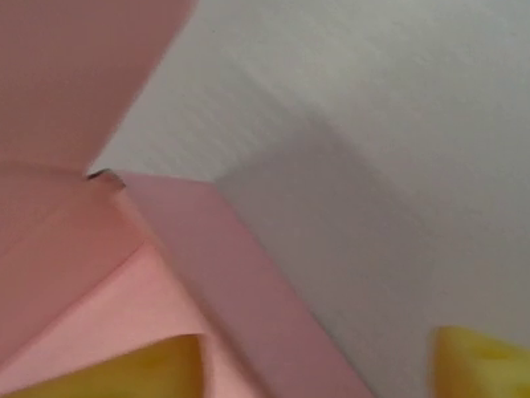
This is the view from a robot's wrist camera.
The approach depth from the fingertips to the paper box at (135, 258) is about 1.1 inches.
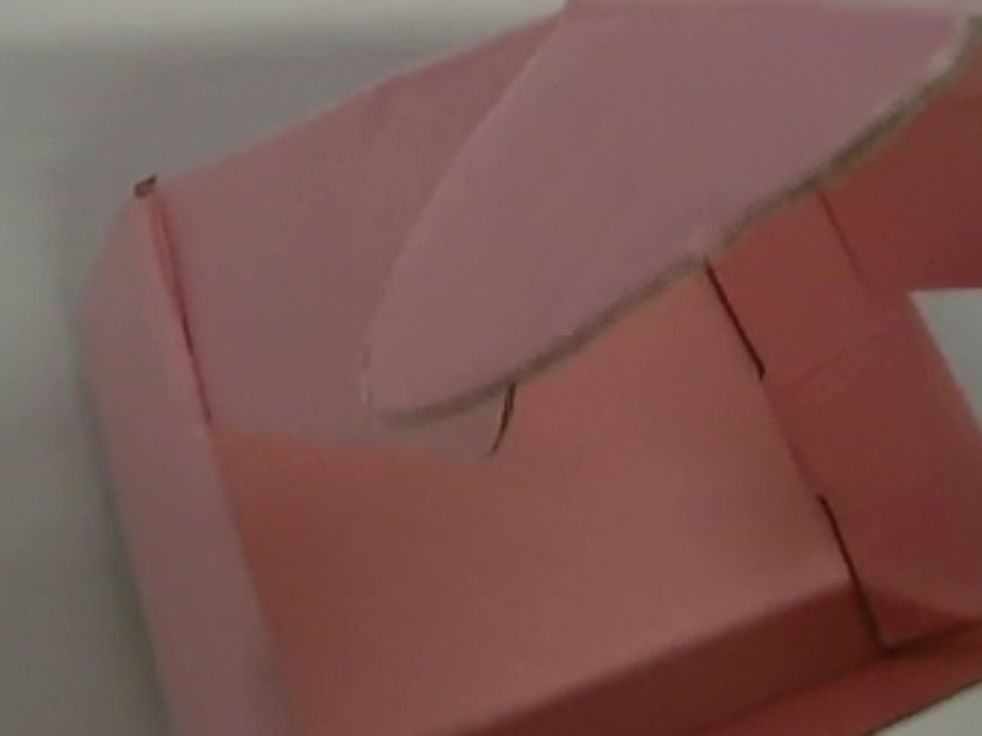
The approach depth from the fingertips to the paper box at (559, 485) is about 4.4 inches.
